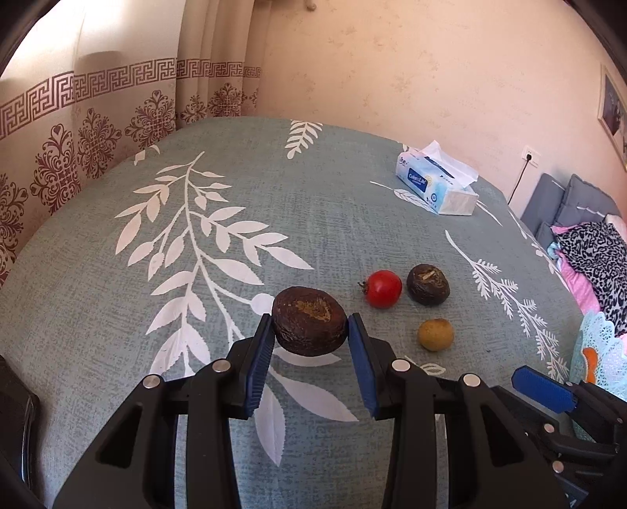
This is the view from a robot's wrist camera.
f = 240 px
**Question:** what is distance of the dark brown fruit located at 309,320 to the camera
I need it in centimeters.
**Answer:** 11.2 cm.

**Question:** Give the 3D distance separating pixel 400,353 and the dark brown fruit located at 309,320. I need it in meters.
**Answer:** 0.084 m.

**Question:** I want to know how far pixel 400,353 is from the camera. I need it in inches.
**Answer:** 6.0 in.

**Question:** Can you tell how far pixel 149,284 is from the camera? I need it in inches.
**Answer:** 6.1 in.

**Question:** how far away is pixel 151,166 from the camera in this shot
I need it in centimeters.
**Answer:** 26.9 cm.

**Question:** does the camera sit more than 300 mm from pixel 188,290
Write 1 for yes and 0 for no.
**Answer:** 0

